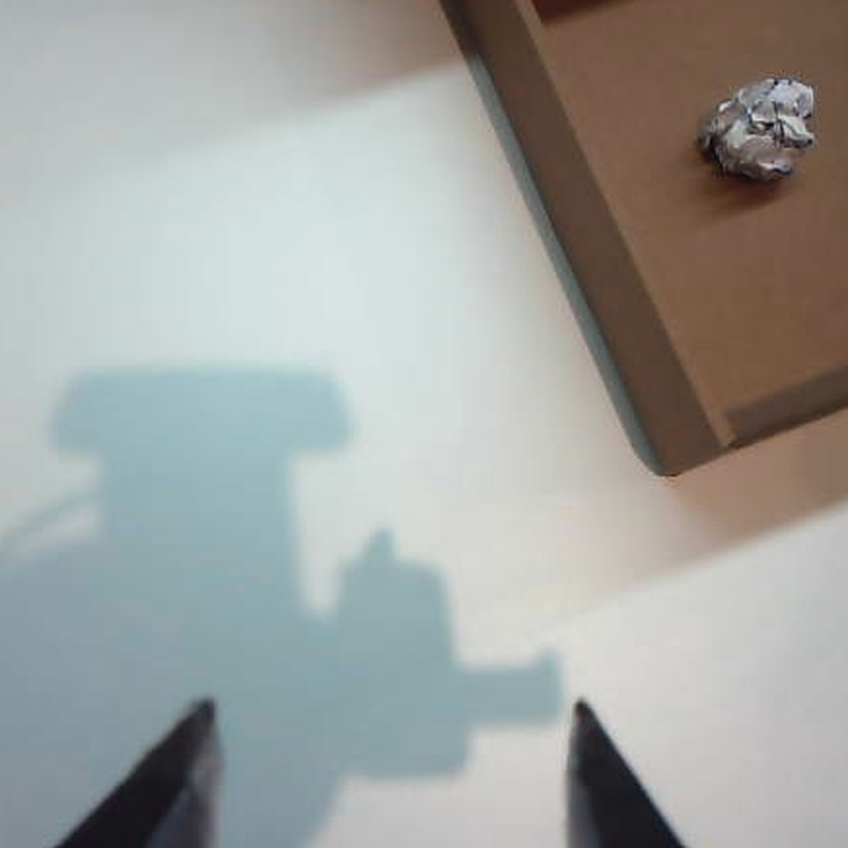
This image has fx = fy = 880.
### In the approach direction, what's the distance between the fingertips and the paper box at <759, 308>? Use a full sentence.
The forward distance from the fingertips along the approach axis to the paper box at <759, 308> is 8.4 inches.

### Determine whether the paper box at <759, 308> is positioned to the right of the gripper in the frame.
Yes

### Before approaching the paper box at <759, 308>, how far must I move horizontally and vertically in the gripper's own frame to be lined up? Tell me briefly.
Shift 4.1 inches right and 1.8 inches down.

